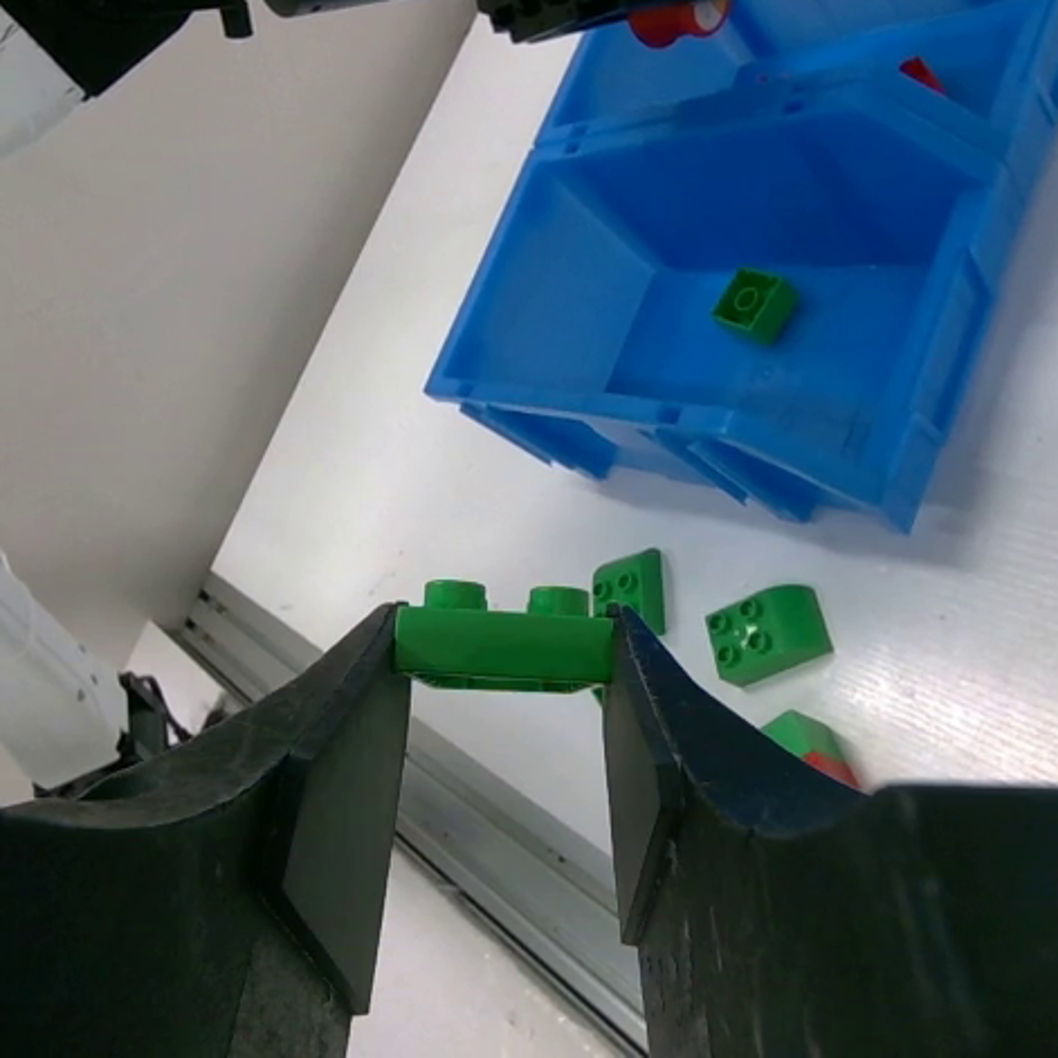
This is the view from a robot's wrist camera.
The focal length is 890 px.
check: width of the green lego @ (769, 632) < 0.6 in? no
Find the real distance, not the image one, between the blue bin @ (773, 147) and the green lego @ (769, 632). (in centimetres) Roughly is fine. Straight line: 21 cm.
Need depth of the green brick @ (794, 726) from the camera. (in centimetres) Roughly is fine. Maybe 35 cm.
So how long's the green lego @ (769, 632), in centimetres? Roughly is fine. It's 5 cm long.
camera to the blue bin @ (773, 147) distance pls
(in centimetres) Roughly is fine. Estimated at 38 cm.
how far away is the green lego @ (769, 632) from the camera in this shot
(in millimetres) 387 mm, roughly.
